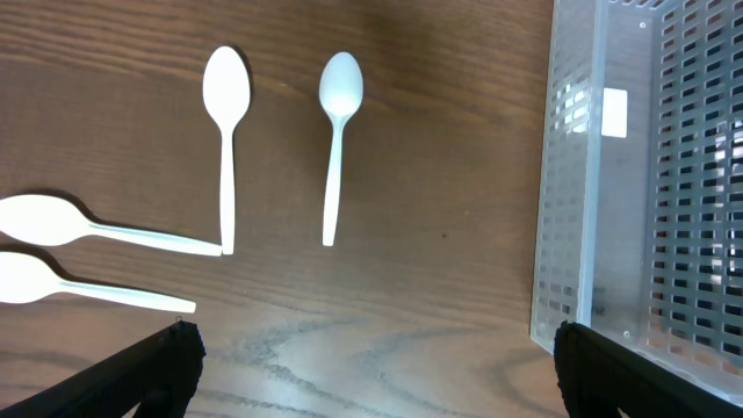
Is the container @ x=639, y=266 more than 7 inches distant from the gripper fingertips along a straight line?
yes
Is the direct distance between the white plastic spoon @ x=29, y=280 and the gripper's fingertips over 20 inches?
no
